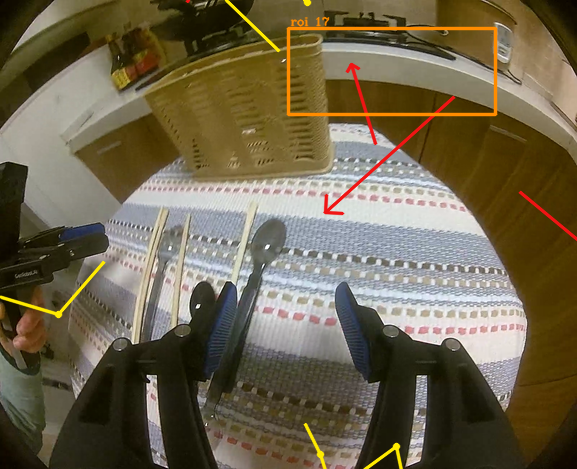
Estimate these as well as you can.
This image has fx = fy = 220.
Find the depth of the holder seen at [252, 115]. about 18.4 centimeters
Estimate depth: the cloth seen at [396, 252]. about 17.7 centimeters
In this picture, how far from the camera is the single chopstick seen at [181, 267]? about 21.2 centimeters
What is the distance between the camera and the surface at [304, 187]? about 23.5 centimeters
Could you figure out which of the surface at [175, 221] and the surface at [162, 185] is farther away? the surface at [162, 185]
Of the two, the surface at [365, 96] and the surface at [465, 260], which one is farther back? the surface at [365, 96]
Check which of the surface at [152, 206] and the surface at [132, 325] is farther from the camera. the surface at [152, 206]
